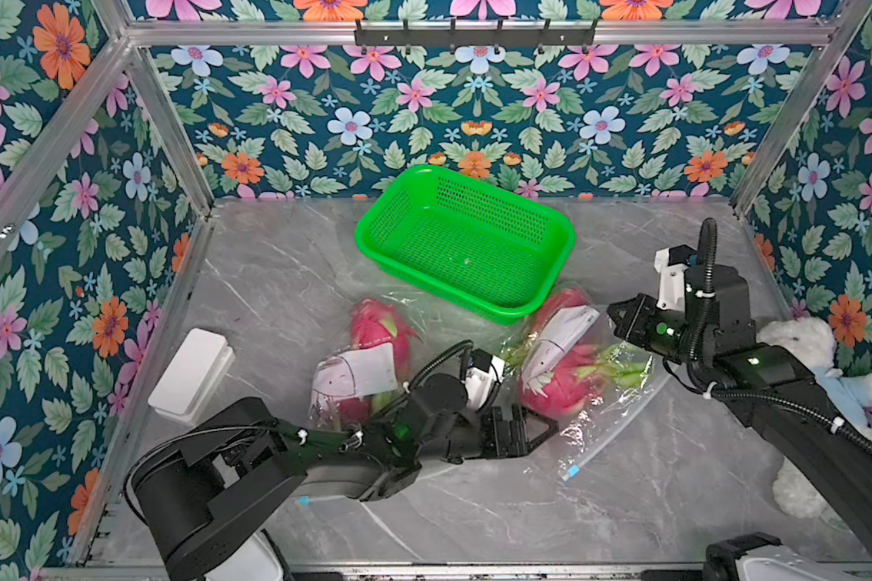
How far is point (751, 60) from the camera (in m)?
1.005
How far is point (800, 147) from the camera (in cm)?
107.8
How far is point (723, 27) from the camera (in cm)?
96.0
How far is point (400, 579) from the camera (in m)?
0.782
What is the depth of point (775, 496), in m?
0.807
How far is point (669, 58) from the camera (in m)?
1.001
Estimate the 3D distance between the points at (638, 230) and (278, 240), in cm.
74.8
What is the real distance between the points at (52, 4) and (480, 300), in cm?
77.2
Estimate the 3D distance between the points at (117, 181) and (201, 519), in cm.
72.8
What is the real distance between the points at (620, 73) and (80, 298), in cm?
98.3
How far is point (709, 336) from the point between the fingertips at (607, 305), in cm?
21.6
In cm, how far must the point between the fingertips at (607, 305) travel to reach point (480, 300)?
21.8
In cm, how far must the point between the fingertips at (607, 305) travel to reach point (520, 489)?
30.7
